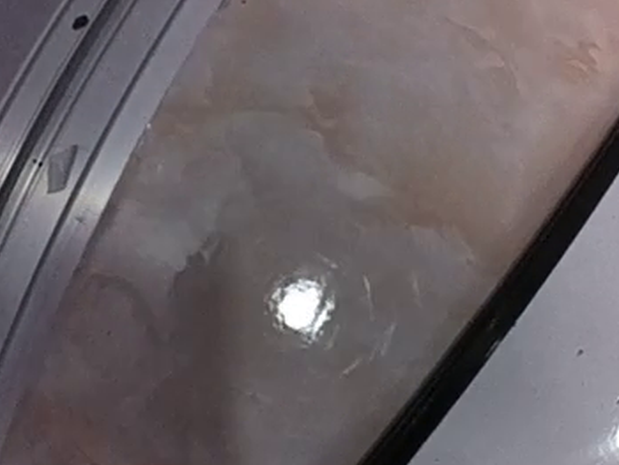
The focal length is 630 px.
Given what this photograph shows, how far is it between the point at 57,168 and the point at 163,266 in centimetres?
2.9

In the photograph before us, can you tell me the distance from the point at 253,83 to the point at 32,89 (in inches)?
1.79

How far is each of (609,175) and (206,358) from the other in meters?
0.093

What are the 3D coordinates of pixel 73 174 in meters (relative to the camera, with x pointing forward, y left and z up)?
(0.115, 0.046, 0.012)

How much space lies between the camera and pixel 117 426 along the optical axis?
0.355 feet

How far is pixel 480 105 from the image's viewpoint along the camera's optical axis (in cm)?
12.6

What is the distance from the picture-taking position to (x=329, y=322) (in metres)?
0.116

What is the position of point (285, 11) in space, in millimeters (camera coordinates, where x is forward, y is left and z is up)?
(123, 5, 45)

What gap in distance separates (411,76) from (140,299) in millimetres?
69

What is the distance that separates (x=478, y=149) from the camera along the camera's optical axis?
0.125 m

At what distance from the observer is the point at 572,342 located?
0.395 feet

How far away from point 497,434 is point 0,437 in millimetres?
98

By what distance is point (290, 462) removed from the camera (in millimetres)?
111

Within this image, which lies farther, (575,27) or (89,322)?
(575,27)

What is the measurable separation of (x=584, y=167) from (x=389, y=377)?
0.206 ft

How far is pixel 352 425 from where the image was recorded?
0.114m

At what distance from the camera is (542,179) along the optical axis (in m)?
0.125

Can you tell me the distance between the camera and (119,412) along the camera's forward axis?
0.357ft

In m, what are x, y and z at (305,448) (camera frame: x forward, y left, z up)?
(0.112, 0.001, -0.040)
